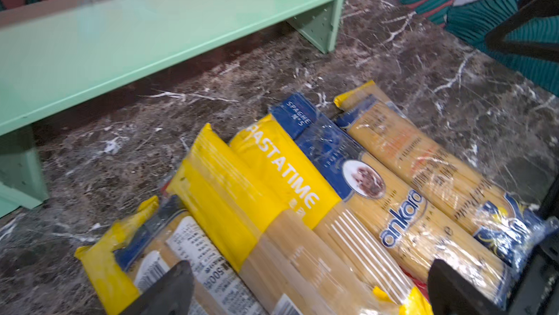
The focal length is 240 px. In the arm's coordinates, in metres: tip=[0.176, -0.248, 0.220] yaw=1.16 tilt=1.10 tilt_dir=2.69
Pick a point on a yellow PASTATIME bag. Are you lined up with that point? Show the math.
Yellow PASTATIME bag: pixel (321, 305)
Where the gripper would land if lowered straight down: (293, 301)
Gap right in the image ~ 0.023 m
Gap up in the image ~ -0.003 m
Image right, in the arm's axes = (cos(yaw), sin(yaw)) = (cos(1.16), sin(1.16)) = (0.399, 0.917)
Image up, in the arm's axes = (-sin(yaw), cos(yaw)) = (-0.917, 0.399)
Move = gap right * image right + gap up * image up = 0.023 * (0.399, 0.917) + (-0.003) * (-0.917, 0.399) = (0.012, 0.020) m
Target = tip + move = (0.176, -0.248) + (0.012, 0.020) = (0.188, -0.228) m
Distance to move = sqrt(0.012**2 + 0.020**2) = 0.023 m
Lined up (within 0.02 m)? 0.023 >= 0.02, so no
